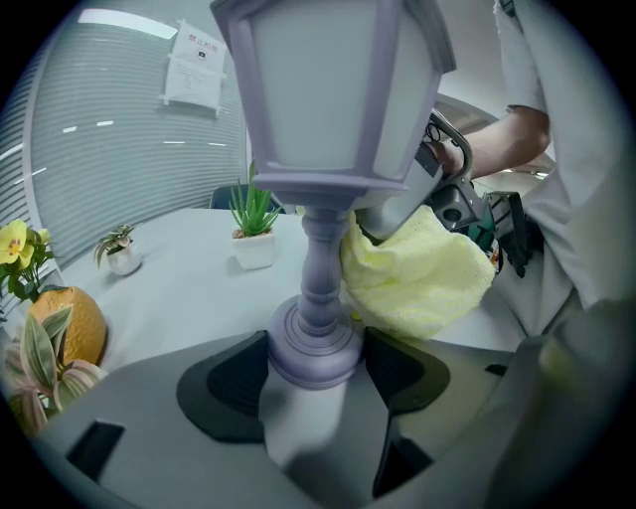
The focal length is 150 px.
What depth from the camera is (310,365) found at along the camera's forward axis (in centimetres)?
7.0

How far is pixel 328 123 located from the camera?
0.094 ft

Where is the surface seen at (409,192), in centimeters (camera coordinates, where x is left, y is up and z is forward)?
(-5.1, 3.6, 7.3)

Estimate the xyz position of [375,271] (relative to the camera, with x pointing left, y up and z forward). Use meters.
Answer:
(-0.027, -0.008, 0.070)

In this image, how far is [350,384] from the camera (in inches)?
3.01

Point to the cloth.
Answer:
[417,274]

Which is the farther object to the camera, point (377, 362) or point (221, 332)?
point (221, 332)

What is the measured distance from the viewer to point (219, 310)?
125 millimetres

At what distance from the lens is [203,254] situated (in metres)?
0.21

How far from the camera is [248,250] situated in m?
0.17

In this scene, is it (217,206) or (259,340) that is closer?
(259,340)

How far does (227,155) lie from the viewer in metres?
0.70

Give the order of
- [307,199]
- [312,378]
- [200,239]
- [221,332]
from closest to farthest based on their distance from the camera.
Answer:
[307,199]
[312,378]
[221,332]
[200,239]

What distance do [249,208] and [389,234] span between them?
147mm

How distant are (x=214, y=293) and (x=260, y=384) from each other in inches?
4.55

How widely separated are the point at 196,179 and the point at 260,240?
770mm

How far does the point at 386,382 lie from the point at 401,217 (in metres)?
0.09

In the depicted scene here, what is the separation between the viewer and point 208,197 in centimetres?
67.5
